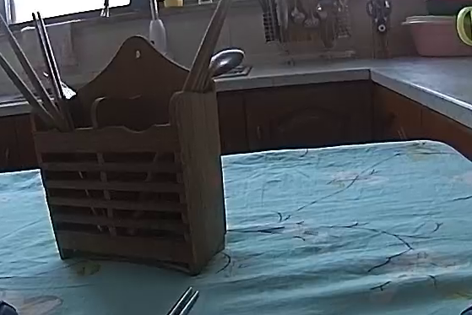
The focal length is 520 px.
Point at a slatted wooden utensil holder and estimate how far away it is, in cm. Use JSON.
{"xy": [132, 181], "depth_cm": 39.9}
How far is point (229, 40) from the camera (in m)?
1.934
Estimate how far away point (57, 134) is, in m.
0.416
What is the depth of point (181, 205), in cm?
38.7
